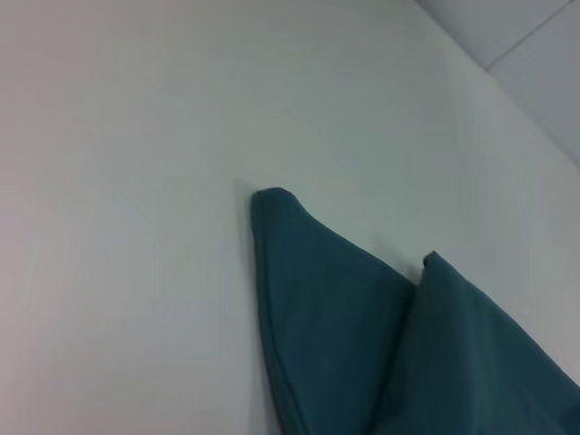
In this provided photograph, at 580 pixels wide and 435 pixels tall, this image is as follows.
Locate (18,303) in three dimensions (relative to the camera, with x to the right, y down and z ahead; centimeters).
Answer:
(-8.0, 2.5, 19.2)

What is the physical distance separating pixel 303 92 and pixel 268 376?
250mm

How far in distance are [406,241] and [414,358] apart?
0.403ft

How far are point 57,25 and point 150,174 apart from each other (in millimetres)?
81

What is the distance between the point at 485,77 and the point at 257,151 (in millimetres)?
757

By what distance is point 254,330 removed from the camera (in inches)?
10.46

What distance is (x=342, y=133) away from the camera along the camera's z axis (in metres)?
0.463

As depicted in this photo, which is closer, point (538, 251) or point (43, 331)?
point (43, 331)

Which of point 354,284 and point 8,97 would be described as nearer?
point 8,97

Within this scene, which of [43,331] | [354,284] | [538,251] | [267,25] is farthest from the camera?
[538,251]

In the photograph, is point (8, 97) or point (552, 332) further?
point (552, 332)

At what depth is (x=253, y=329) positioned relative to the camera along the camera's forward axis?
26.5cm

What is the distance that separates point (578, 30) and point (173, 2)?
82.0cm

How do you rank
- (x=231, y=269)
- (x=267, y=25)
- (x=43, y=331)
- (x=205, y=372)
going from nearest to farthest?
(x=43, y=331) < (x=205, y=372) < (x=231, y=269) < (x=267, y=25)

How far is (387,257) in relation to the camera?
397 mm

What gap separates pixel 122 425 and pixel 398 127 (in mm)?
425

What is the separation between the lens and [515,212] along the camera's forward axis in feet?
2.263

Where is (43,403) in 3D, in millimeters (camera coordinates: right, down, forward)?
(-68, 51, 179)

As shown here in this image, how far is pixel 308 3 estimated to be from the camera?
1.912 feet

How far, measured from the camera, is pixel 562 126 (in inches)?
44.86

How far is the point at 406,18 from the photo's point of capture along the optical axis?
33.47 inches

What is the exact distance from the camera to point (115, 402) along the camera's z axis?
196 millimetres

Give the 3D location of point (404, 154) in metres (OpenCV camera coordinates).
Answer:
(0.094, -0.052, 0.536)
